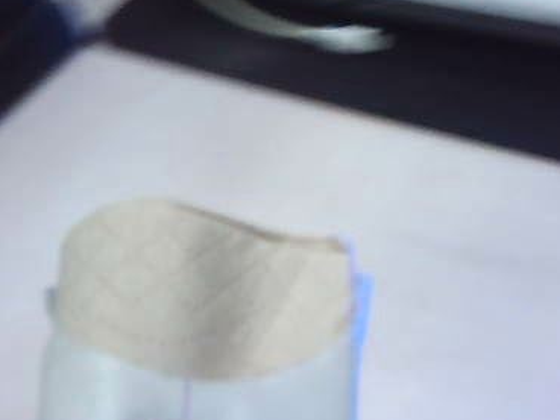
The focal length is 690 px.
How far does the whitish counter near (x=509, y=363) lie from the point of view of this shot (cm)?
21.0 cm
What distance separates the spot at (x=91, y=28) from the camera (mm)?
350 mm
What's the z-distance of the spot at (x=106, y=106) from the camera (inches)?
12.2 in
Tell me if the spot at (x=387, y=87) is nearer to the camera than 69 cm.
Yes
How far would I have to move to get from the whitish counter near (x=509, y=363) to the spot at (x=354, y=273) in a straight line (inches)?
2.3 in
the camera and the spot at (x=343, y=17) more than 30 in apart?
No
